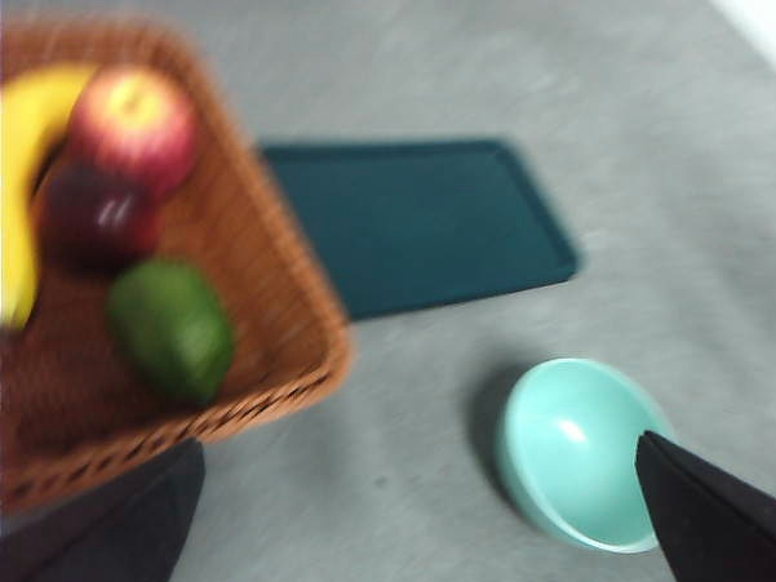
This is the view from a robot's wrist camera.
how much to nudge the hand left or right for the pebbled green fruit
[mm] Answer: left by 127 mm
If I want the fingers aimed exactly at the yellow banana, how do I shift them without going forward in mm? Answer: left by 238 mm and up by 67 mm
Suppose you drive the end effector forward by 490 mm. Would you still come up short of the yellow banana? Answer: no
sideways move needed to align with the wicker basket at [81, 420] in mm? Answer: left by 182 mm
Still short of the wicker basket after the jaws advance 90 mm straight ahead? Answer: yes
